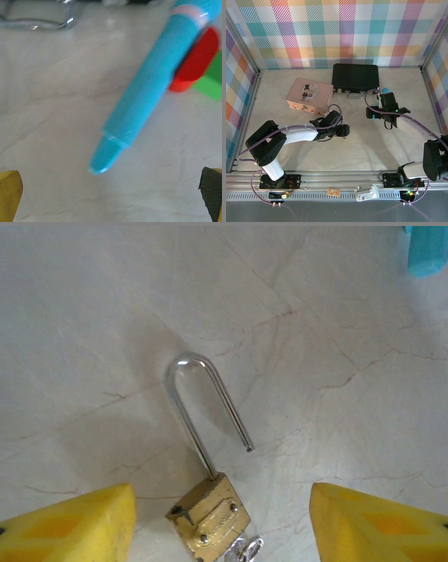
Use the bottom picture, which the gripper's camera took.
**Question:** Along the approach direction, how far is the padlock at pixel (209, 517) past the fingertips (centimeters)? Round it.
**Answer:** About 1 cm, forward only.

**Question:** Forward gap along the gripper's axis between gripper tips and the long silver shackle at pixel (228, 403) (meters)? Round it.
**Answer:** Around 0.05 m to go.

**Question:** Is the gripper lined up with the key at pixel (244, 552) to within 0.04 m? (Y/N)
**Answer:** N

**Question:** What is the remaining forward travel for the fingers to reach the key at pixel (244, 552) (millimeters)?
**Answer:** That'd be 15 mm.

